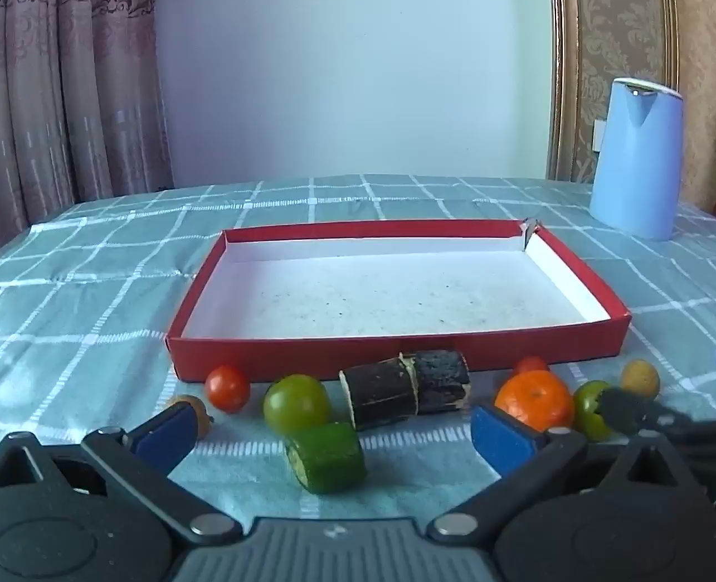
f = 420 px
Operator: What's the z-distance of the surface at (58,430) from the camera? I need it in cm.
Robot: 19.4 cm
Operator: From this vantage point, how far off is the surface at (507,511)? I need it in cm.
Robot: 6.3 cm
Operator: Which sits in front relative to the camera, the surface at (398,122) or the surface at (229,465)?
Robot: The surface at (229,465)
Operator: Estimate the camera's range to the surface at (8,472). I need it in cm.
Robot: 6.3 cm
Operator: Who's farther from the camera here, the surface at (415,476) or the surface at (40,398)?
Robot: The surface at (40,398)
Operator: How far apart are the surface at (415,476) and the surface at (40,398) in real space, point to point? I need it in cm.
Robot: 24.7 cm
Operator: Estimate how far the surface at (507,511) lies from the surface at (229,465) in the physical scene. I need it in cm.
Robot: 16.4 cm
